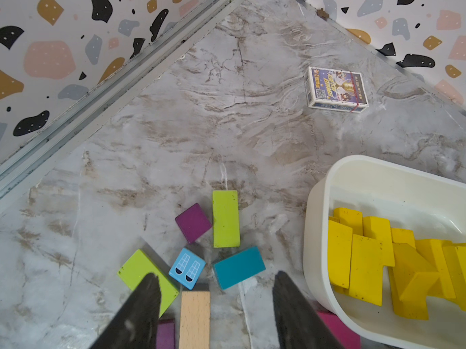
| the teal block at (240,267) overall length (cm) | 4.9 |
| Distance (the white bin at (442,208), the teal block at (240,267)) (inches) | 10.7 |
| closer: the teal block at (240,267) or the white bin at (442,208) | teal block |
